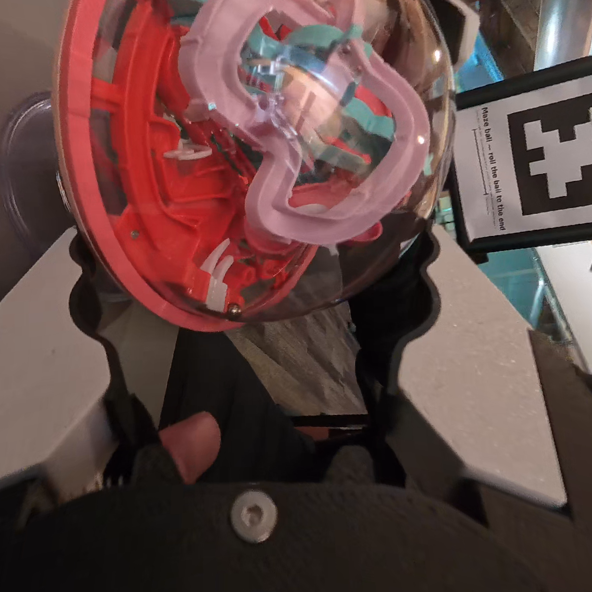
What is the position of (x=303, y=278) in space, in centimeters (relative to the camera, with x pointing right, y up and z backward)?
(0.1, 0.6, -12.1)

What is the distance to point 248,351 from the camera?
186.9cm

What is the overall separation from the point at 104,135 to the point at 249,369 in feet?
1.240

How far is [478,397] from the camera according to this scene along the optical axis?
7.5 cm

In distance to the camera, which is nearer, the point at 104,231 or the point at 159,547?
the point at 159,547

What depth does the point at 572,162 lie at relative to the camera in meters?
0.560

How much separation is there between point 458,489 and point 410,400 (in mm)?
14

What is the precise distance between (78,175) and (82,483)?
7.0 centimetres

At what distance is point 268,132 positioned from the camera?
0.318 feet

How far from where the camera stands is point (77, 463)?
64 millimetres

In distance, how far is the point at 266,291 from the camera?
0.390 feet

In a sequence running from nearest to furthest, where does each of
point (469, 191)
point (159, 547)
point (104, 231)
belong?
point (159, 547)
point (104, 231)
point (469, 191)

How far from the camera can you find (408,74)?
0.113 meters

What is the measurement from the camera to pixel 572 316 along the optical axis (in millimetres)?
5041

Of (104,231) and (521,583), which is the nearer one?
(521,583)

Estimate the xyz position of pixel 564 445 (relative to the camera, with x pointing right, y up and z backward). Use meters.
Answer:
(0.042, -0.023, -0.069)

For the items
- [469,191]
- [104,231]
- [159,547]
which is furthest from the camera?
[469,191]

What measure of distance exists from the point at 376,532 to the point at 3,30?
22.1 centimetres

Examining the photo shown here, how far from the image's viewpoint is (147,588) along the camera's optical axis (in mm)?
46

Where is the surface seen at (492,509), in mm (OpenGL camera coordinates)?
(27, -29, -60)

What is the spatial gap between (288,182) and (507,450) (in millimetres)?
73

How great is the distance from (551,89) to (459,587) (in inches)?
26.61
